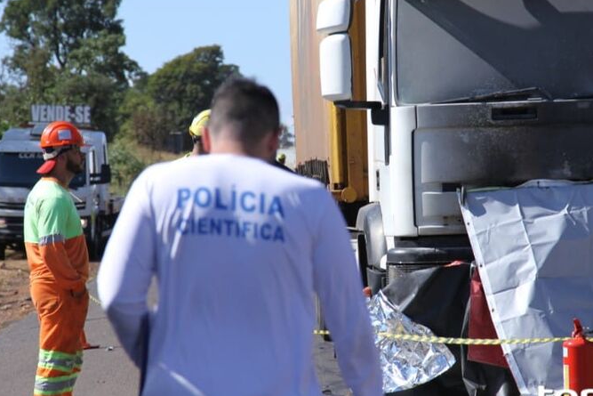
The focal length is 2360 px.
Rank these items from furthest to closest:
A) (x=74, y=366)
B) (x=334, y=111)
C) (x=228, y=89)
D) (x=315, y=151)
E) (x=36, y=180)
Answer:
(x=36, y=180), (x=315, y=151), (x=334, y=111), (x=74, y=366), (x=228, y=89)

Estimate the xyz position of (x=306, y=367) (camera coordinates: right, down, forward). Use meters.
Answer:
(0.03, 0.46, 6.44)

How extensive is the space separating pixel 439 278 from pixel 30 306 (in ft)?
60.7

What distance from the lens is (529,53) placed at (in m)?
14.9

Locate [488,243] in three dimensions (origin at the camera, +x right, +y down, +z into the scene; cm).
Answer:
(121, 28, 1483)

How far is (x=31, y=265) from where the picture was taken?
14.4m

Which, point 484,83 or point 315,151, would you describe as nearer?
point 484,83

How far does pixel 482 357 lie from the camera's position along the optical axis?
49.2 feet

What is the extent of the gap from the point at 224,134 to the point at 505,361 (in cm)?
850

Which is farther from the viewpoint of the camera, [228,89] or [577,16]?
[577,16]

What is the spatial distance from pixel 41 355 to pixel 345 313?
7872 mm

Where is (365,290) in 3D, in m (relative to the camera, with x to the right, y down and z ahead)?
(0.51, 0.68, 17.39)

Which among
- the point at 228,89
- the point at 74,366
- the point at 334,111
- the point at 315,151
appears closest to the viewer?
the point at 228,89

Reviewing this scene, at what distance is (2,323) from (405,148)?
15.5 meters

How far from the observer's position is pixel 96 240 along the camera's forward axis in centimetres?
5208

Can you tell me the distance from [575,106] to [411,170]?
3.68 feet

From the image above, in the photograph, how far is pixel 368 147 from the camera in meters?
17.9

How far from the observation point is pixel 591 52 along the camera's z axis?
14935mm

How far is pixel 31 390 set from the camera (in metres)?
19.5

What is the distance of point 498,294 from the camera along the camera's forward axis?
582 inches

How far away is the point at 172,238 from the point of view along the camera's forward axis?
21.1 feet

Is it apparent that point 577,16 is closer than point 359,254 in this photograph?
Yes

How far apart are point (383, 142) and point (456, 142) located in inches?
40.3
